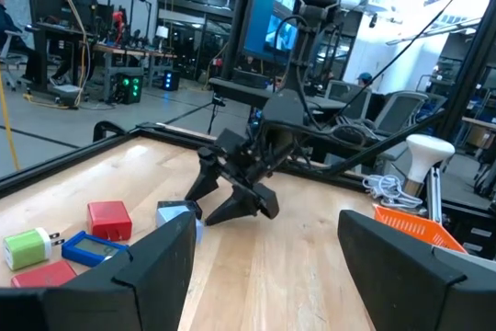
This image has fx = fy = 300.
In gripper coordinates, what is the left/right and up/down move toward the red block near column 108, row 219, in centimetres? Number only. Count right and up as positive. -17.1, -12.8
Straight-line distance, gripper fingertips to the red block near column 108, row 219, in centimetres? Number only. 31.1
